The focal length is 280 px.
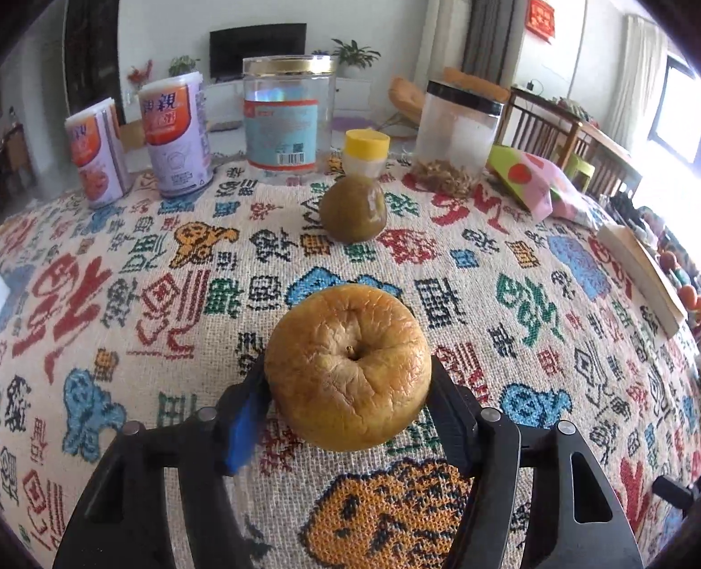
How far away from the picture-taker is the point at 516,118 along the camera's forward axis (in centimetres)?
156.0

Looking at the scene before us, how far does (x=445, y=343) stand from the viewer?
153 mm

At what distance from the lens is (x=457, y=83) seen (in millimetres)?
1637

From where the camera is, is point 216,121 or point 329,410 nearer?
point 329,410

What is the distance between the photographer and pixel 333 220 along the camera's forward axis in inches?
7.33

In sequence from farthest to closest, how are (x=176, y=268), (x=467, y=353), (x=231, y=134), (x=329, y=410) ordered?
(x=231, y=134) → (x=176, y=268) → (x=467, y=353) → (x=329, y=410)

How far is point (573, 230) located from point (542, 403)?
0.29 metres

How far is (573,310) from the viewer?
0.18m

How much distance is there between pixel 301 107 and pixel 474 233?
193mm

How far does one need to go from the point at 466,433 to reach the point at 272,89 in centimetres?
26.6

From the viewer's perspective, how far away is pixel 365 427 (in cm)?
7.8

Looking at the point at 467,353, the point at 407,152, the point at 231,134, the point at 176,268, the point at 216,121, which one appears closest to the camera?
the point at 467,353

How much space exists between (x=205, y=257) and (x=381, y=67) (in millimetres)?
2749

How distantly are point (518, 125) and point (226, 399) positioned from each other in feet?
7.69

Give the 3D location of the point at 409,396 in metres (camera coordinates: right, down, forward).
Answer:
(0.019, 0.036, 0.084)

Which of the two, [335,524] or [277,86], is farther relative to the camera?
[277,86]

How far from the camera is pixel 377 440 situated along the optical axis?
0.267ft

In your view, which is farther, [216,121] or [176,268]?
[216,121]

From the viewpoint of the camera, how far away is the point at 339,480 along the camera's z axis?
0.10 m

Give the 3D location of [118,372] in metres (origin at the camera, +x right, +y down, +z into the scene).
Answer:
(-0.133, 0.050, 0.111)

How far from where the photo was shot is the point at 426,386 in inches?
3.56

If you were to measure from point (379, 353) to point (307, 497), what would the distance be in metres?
0.07

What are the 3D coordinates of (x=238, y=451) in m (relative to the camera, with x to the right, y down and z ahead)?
(-0.032, 0.048, 0.065)
